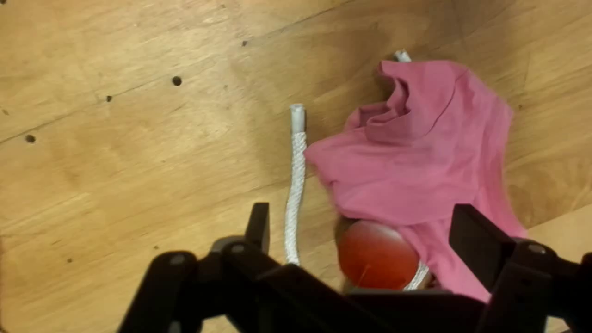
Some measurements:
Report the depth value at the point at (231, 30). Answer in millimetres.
340 millimetres
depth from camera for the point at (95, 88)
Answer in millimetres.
342 millimetres
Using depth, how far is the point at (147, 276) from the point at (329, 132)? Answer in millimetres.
284 millimetres
